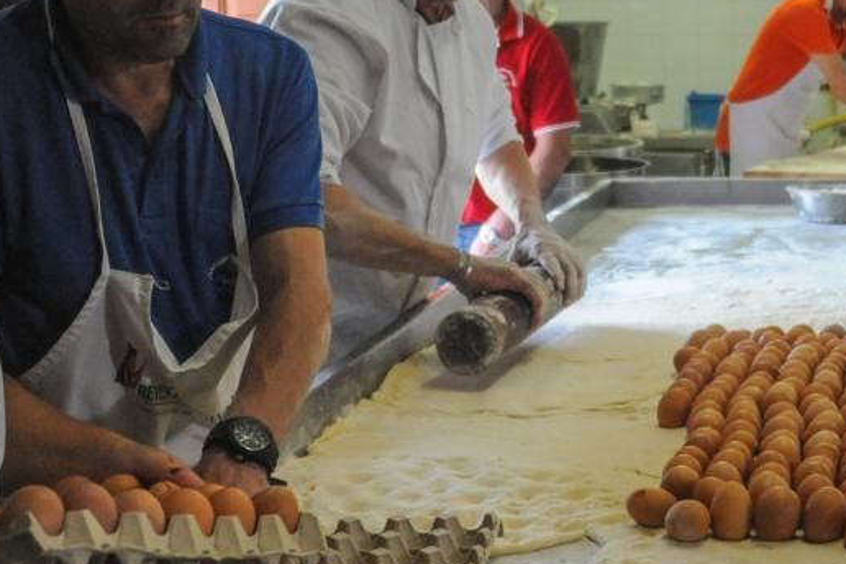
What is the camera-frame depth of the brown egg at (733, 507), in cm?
161.1
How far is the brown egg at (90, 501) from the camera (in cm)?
108.4
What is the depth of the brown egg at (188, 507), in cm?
117.0
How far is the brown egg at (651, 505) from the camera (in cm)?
164.4
